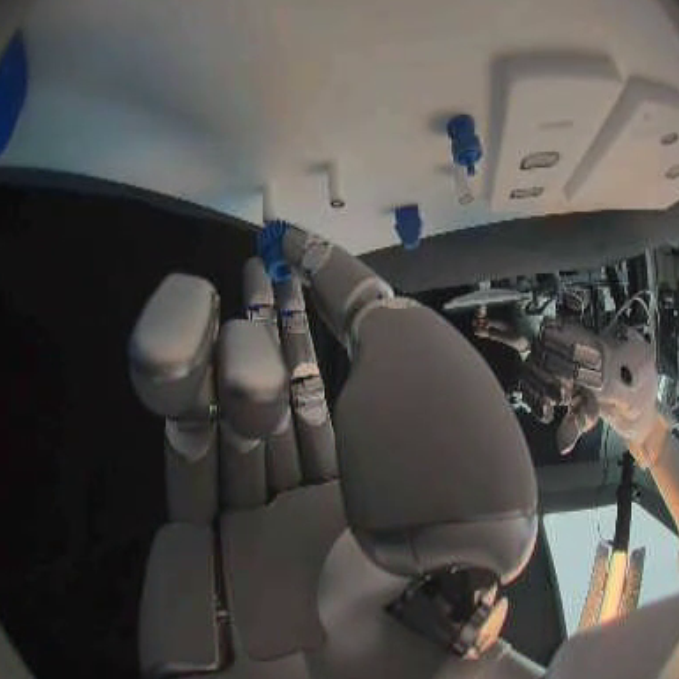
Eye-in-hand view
> Determine whether the surface at (422, 104) is located at a distance greater than 3 cm from the camera.
Yep.
> In the actual world, the surface at (290, 201) is how far from the surface at (196, 140)? Roughly is fine.
That's roughly 7 cm.
> what is distance between the surface at (224, 117) and the surface at (422, 104)
Roughly is fine.
Looks like 8 cm.
> Estimate depth: the surface at (246, 111). Roughly is fine.
7 cm, roughly.
> Figure out whether the surface at (290, 201) or the surface at (510, 111) is nearer the camera.
That's the surface at (510, 111).
> Find the distance between the surface at (224, 117) and the camera. Roughly is fine.
7 cm from the camera.
> How long would a straight line from the surface at (339, 78) to the surface at (246, 111) be? Roughly is fine.
It comes to 4 cm.
> What's the depth to the surface at (196, 140)? Roughly is fine.
The depth is 8 cm.
